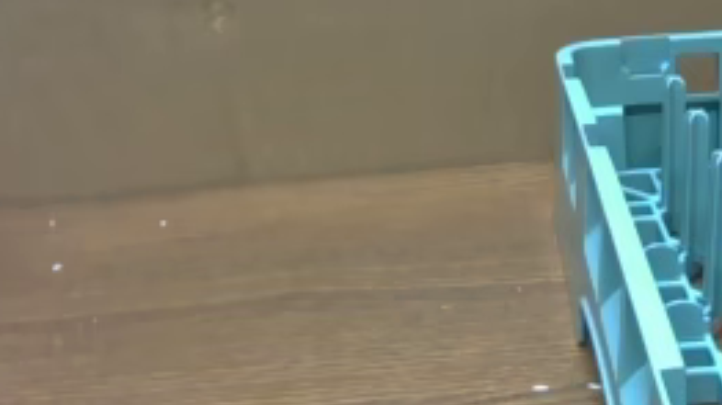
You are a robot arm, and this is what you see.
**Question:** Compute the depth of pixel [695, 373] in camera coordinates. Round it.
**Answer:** Around 23 centimeters.

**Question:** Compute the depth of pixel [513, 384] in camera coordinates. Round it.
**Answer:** Around 41 centimeters.

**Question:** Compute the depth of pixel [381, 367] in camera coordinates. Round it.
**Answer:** Around 44 centimeters.

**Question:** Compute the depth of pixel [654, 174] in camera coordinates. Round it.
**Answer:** Around 53 centimeters.

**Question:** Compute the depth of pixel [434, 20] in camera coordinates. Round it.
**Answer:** Around 59 centimeters.

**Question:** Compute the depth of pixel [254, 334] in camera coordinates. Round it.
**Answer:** Around 48 centimeters.

